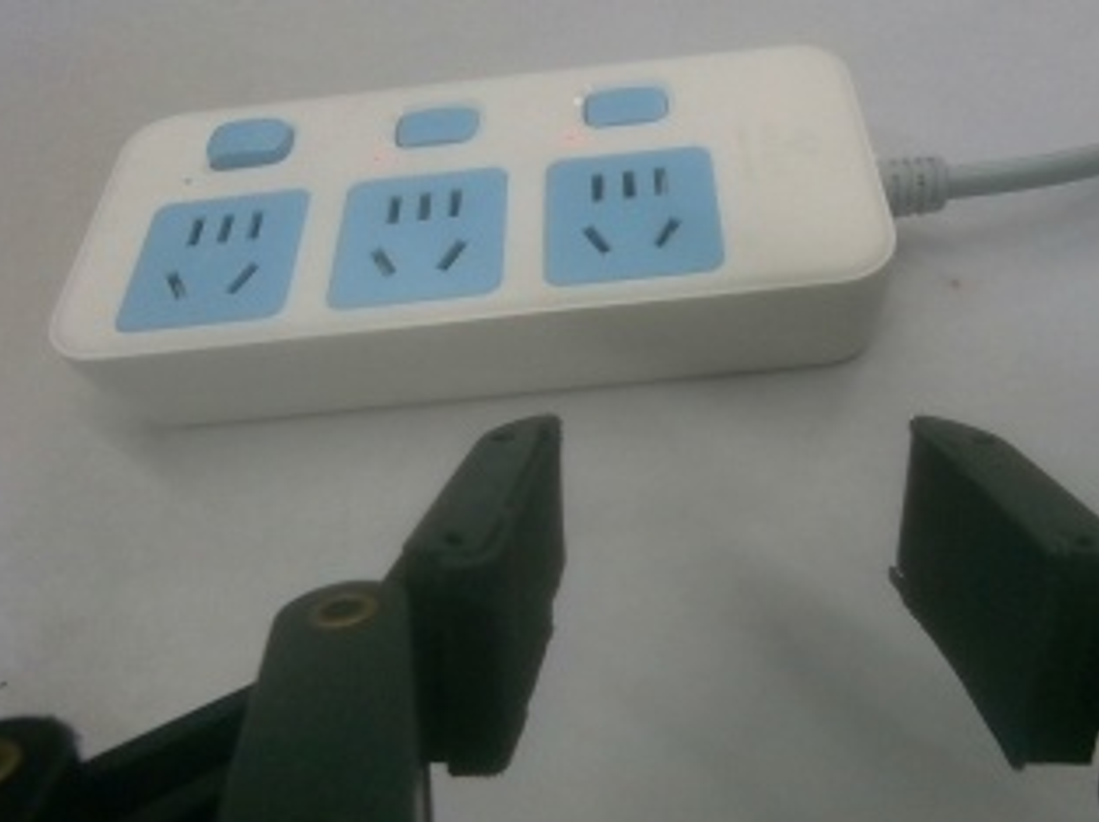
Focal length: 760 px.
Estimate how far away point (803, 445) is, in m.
0.16
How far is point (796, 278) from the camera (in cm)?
14.0
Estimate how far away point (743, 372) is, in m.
0.16
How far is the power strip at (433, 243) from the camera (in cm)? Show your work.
Physical size ~ 16.4 cm
Endpoints: (69, 282), (883, 196)
Size in pixels = sqrt((883 - 69)**2 + (282 - 196)**2) = 819 px
Depth = focal length * physical size / size in pixels = 760 * 16.4 / 819 = 15.2 cm
